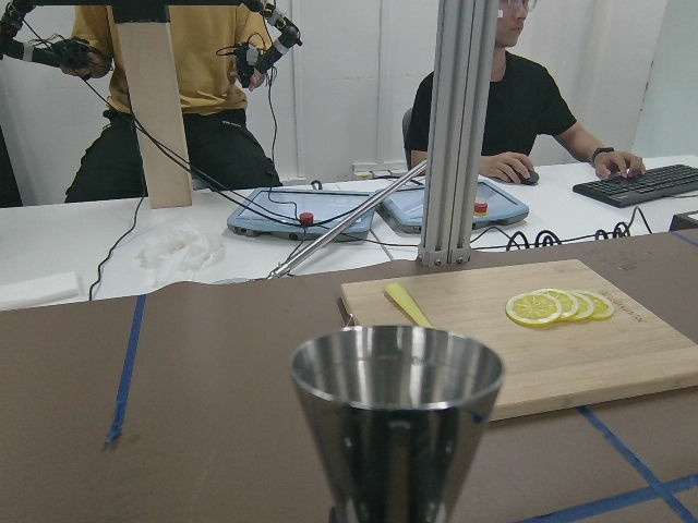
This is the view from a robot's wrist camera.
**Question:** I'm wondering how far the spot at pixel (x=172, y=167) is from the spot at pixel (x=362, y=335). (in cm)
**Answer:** 104.0

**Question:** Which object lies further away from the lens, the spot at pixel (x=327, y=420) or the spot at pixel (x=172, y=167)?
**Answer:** spot at pixel (x=172, y=167)

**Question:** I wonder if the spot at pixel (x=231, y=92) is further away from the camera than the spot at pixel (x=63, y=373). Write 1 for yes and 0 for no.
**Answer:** 1

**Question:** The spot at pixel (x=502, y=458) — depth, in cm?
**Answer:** 40.3

